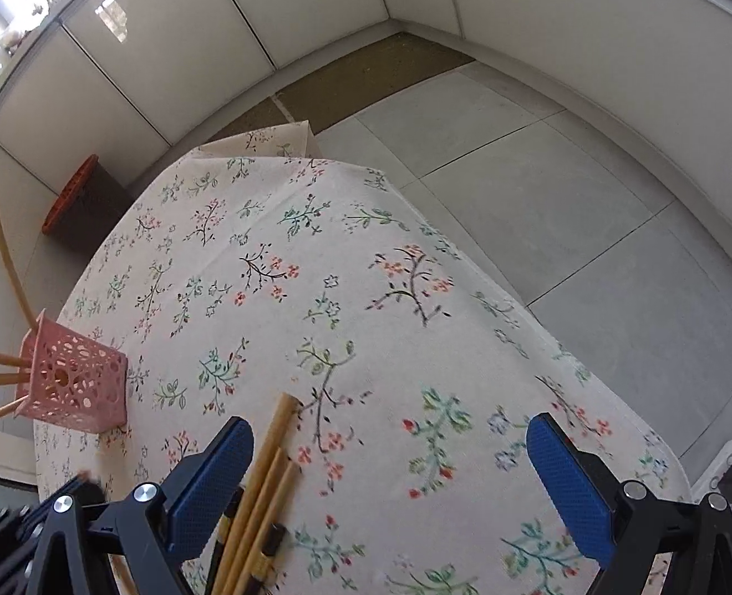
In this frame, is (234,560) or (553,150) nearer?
(234,560)

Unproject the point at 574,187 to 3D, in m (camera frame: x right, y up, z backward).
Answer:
(0.339, 0.190, -0.469)

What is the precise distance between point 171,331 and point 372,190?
0.196 meters

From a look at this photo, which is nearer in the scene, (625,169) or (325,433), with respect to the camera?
(325,433)

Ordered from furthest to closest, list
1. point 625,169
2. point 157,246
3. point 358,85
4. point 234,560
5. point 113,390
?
point 358,85, point 625,169, point 157,246, point 113,390, point 234,560

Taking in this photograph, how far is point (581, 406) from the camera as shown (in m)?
0.154

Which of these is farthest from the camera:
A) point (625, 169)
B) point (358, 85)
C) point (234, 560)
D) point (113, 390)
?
point (358, 85)

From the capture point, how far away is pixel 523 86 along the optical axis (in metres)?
0.617

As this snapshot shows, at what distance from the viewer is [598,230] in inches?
16.74

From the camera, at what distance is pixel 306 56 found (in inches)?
34.87

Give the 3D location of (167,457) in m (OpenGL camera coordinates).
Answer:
(-0.148, -0.112, -0.199)

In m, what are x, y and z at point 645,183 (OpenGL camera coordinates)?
(0.480, 0.214, -0.424)

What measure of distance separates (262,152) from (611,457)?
0.469 meters

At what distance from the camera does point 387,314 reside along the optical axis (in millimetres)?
187

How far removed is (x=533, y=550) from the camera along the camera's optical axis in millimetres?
109

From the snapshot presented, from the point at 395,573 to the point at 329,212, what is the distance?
0.737 ft

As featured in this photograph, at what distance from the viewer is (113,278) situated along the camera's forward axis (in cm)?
31.8

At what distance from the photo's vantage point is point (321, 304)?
0.205 meters

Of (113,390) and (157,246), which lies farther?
(157,246)

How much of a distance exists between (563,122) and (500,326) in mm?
607

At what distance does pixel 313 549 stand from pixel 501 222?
485 mm

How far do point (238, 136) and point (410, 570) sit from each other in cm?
48.3

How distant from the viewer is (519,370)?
0.495 ft
